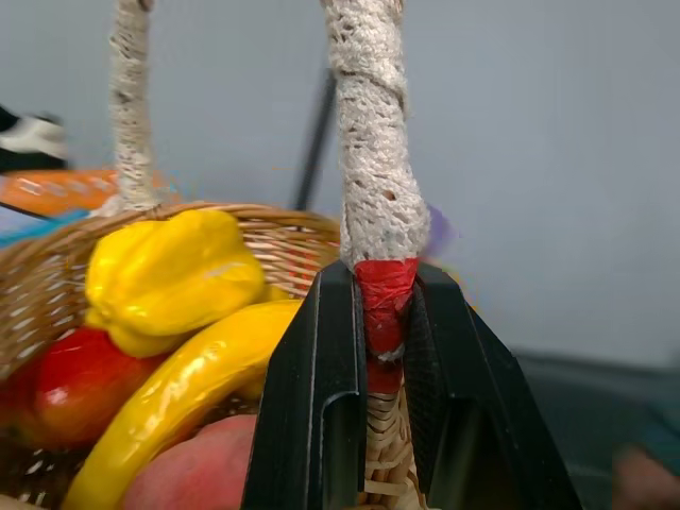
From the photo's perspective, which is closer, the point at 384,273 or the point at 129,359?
the point at 384,273

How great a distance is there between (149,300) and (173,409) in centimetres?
5.0

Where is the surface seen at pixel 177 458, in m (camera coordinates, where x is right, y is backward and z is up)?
(-0.058, -0.152, -0.075)

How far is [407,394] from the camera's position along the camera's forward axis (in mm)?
84

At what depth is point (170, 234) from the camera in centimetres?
19.5

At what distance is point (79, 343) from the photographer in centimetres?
19.7

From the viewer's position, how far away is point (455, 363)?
65mm

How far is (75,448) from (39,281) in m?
0.08

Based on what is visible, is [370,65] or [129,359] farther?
[129,359]

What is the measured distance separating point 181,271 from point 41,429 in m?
0.09

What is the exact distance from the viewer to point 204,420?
179mm

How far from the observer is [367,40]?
84 mm

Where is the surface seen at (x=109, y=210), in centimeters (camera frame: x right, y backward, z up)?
(-12.6, -23.3, 2.4)

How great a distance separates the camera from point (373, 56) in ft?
0.28

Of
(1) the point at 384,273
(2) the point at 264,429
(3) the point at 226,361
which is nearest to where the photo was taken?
(2) the point at 264,429

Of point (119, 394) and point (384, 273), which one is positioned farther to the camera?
point (119, 394)

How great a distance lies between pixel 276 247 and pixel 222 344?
0.11m

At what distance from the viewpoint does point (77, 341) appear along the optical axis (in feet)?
0.65

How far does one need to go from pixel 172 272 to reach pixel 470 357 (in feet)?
0.53

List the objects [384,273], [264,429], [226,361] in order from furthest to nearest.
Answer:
[226,361]
[384,273]
[264,429]

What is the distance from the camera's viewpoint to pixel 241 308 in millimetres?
206

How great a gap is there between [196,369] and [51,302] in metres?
0.10

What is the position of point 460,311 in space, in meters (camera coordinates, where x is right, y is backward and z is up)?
(0.022, -0.074, -0.010)
